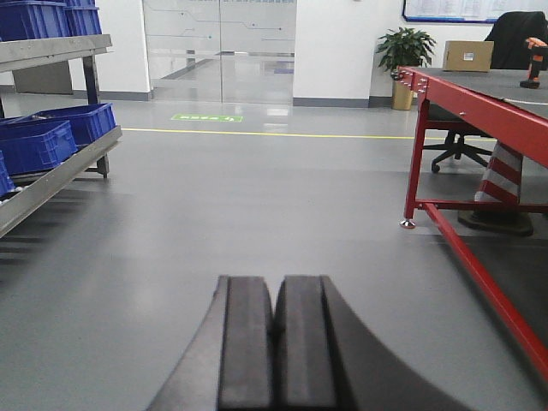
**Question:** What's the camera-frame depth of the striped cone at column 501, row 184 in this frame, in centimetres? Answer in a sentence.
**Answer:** The depth of the striped cone at column 501, row 184 is 220.8 centimetres.

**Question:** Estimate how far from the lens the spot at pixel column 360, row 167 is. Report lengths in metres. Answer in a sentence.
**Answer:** The spot at pixel column 360, row 167 is at a depth of 3.132 metres.

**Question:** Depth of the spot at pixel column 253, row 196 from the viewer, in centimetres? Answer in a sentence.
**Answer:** In this image, the depth of the spot at pixel column 253, row 196 is roughly 257.9 centimetres.

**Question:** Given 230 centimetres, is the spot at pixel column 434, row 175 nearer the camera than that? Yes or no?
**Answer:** no

